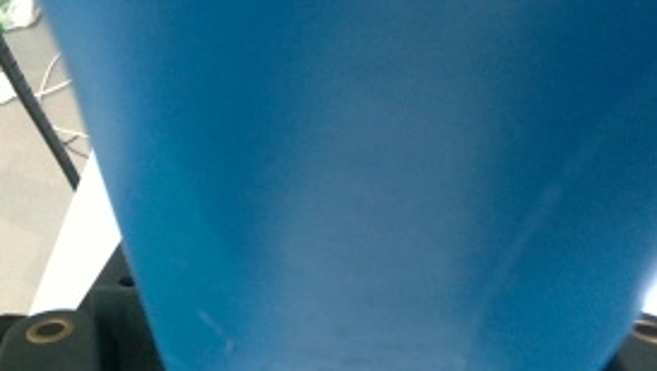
Depth to the surface at x=540, y=278, please.
About 52 mm
Depth to the surface at x=487, y=46, please.
About 36 mm
Depth to the surface at x=25, y=121, please.
About 1403 mm
Depth to the surface at x=472, y=273, please.
About 50 mm
Depth to the surface at x=398, y=364, please.
About 60 mm
Depth to the surface at x=37, y=343, please.
About 66 mm
i need the depth for the surface at x=208, y=326
About 58 mm
